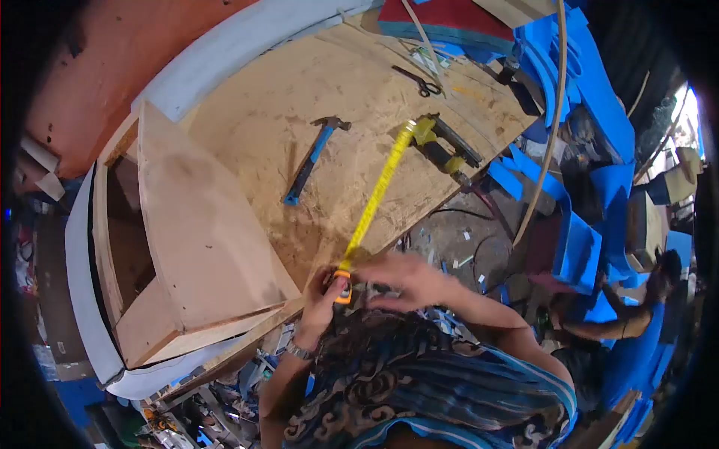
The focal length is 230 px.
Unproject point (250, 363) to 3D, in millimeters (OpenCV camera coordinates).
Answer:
(-791, 984, 1244)

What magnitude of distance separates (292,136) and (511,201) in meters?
1.53

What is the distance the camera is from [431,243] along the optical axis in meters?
1.41

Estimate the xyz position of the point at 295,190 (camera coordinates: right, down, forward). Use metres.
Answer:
(-0.175, -0.085, 0.576)

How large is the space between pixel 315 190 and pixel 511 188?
1.45 meters

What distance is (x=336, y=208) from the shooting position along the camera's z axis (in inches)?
22.68

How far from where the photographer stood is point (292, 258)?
553 millimetres

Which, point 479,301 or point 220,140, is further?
point 220,140

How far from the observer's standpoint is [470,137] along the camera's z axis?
0.60m

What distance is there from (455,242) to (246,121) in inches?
52.03

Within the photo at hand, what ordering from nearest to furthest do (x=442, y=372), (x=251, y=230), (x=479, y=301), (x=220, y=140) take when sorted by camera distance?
(x=442, y=372) < (x=479, y=301) < (x=251, y=230) < (x=220, y=140)

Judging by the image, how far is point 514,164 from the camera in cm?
139.7

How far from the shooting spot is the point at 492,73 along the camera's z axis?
0.64 meters

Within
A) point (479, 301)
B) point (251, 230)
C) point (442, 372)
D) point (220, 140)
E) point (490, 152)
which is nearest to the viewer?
point (442, 372)

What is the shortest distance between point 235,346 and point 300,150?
1.937 feet

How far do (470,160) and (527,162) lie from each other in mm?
1301

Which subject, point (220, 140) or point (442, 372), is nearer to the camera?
point (442, 372)

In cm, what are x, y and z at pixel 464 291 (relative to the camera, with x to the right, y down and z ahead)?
(15.9, 10.8, 32.8)

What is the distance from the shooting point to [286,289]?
0.52 meters

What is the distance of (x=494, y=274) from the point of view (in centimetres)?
134.6

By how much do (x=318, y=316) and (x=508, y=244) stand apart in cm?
146.7

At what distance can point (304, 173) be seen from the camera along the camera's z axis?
58.4cm

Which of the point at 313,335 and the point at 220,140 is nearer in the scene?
the point at 313,335
